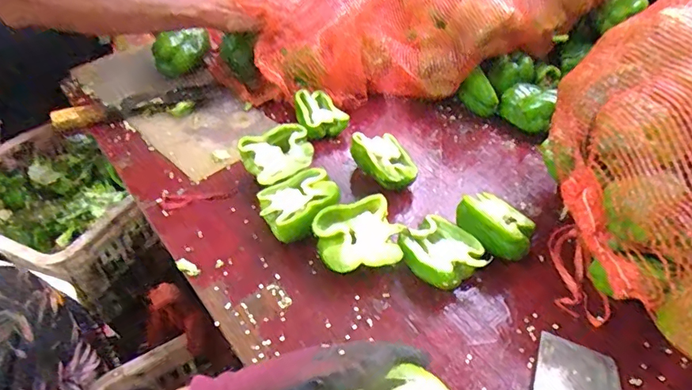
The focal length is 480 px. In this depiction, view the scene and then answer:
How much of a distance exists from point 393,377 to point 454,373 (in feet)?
0.536

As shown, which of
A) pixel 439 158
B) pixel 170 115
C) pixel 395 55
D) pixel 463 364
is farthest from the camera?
pixel 170 115

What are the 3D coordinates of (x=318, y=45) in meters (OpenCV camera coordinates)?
(-0.049, -0.265, 0.861)

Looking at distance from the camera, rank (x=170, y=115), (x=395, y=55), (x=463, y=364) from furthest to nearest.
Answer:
(x=170, y=115), (x=395, y=55), (x=463, y=364)

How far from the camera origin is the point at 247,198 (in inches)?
26.80

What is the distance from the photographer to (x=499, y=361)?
0.502 meters

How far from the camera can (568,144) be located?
0.552m

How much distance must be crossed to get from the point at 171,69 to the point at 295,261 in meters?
0.677

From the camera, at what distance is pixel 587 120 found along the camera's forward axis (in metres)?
0.509

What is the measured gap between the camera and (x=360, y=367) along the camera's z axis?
1.093 feet

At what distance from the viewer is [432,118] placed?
2.728 ft

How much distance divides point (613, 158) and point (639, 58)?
0.131 m

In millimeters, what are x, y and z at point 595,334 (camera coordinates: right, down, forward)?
(270, 152, 525)

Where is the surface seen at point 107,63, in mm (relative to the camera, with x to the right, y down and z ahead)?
(-608, -334, 1232)

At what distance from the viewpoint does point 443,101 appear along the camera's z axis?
2.771ft

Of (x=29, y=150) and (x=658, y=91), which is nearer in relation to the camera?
(x=658, y=91)

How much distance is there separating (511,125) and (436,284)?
0.389 m

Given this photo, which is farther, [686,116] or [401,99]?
[401,99]

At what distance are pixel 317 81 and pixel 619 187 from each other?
1.754 ft

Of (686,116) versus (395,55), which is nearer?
(686,116)

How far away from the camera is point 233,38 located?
0.890m

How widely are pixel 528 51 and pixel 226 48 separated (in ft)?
1.780

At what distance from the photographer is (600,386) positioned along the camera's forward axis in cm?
48.4
